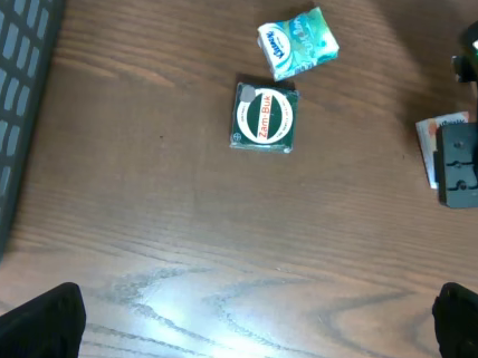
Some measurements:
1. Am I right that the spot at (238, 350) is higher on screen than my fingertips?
No
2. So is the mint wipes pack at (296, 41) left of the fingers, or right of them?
Right
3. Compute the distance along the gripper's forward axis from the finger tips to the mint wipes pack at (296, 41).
30.9 cm
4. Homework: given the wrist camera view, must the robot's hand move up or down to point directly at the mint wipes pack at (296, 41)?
Up
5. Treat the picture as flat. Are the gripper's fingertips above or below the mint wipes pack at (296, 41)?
Below
